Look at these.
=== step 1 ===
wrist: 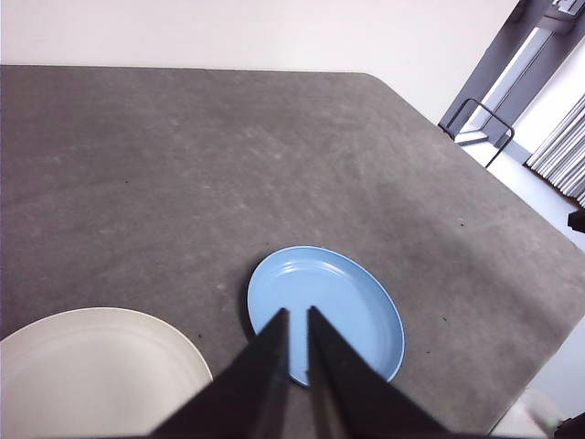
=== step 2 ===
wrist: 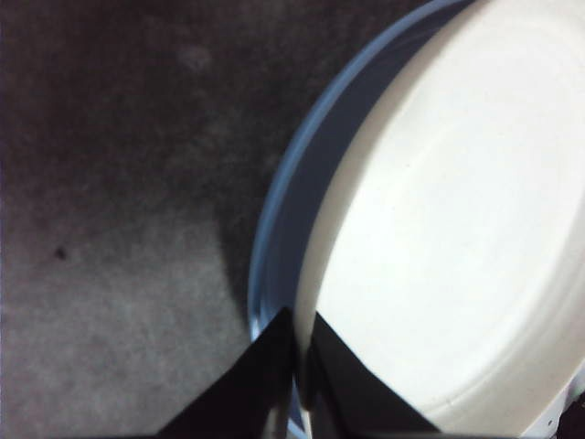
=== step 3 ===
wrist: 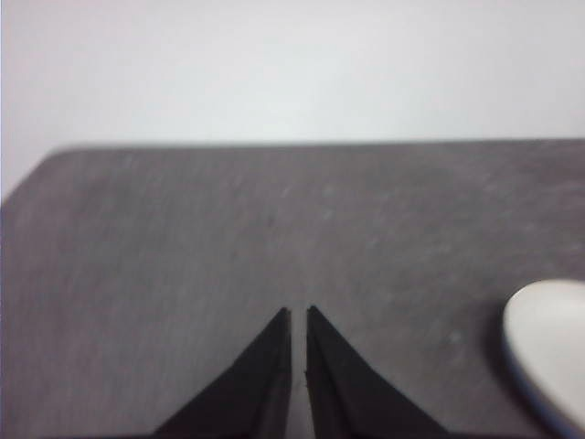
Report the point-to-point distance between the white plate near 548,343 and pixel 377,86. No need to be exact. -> 51cm.
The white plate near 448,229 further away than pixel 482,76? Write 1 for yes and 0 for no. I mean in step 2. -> 1
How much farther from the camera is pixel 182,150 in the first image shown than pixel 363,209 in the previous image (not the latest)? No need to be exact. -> 52cm.
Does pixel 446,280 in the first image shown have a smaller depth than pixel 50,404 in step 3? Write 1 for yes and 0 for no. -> 0
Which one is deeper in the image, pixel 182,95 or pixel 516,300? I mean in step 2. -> Pixel 516,300.
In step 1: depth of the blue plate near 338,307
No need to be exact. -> 52cm.
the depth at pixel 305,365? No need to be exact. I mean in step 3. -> 34cm.
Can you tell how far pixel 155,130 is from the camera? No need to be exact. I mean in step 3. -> 71cm.
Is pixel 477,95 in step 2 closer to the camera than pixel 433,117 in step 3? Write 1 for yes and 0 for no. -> 1
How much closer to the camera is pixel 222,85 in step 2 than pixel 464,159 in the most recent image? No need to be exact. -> 61cm.
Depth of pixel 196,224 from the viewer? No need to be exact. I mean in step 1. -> 54cm.
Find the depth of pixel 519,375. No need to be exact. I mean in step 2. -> 22cm.
